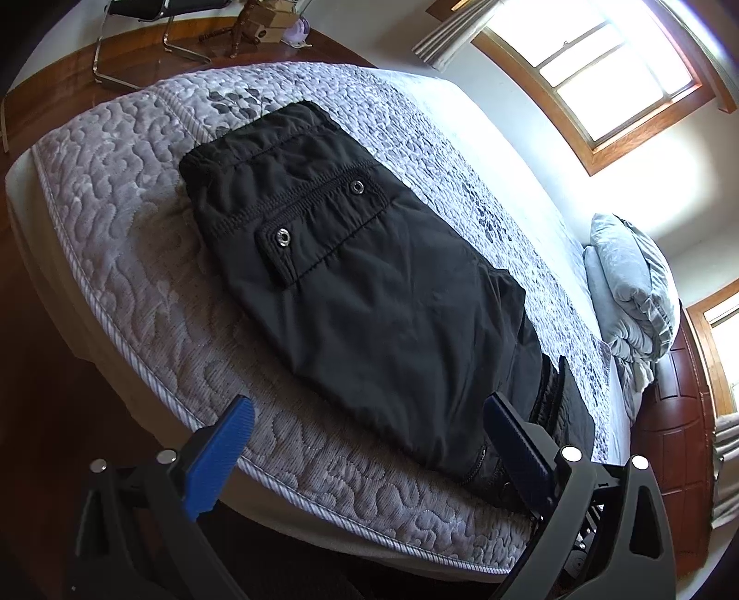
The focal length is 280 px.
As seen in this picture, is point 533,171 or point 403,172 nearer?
point 403,172

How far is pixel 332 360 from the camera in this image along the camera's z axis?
181mm

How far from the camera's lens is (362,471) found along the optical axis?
0.651 ft

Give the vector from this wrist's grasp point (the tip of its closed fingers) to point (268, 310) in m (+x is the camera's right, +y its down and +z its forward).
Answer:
(-0.061, -0.037, 0.035)

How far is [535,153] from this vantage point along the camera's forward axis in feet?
4.99

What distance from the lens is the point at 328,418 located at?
0.20 metres

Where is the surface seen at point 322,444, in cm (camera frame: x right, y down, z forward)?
(-3.4, 9.4, 18.9)

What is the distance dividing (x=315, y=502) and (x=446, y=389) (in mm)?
141

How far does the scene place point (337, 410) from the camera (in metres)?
0.20

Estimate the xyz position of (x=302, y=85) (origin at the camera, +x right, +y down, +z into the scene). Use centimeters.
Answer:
(-11.1, -38.1, 34.6)

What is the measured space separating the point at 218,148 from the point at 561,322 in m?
0.75

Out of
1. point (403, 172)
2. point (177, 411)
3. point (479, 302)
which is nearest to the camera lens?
point (177, 411)

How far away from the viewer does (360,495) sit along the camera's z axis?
0.623 ft

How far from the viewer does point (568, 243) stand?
3.575 feet

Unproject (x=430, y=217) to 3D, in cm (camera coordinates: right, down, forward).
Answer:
(6.2, -9.8, 26.9)

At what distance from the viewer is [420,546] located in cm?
19.9

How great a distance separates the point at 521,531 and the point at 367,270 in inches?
15.23

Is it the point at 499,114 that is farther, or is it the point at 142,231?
the point at 499,114

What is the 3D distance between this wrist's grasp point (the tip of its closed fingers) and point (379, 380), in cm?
6.9

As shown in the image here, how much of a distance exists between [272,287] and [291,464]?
0.396 ft

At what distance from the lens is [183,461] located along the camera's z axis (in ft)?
0.20

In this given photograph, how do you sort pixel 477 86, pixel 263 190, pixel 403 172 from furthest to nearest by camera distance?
pixel 477 86 > pixel 403 172 > pixel 263 190

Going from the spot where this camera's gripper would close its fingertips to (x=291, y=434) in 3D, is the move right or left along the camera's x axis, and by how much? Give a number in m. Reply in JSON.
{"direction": "left", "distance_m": 0.053}

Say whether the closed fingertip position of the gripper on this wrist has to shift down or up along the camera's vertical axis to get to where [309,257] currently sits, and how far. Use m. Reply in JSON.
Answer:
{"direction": "up", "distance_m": 0.075}

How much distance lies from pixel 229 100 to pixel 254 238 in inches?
9.05

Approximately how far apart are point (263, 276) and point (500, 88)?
7.023 ft

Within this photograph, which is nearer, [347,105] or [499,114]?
[347,105]
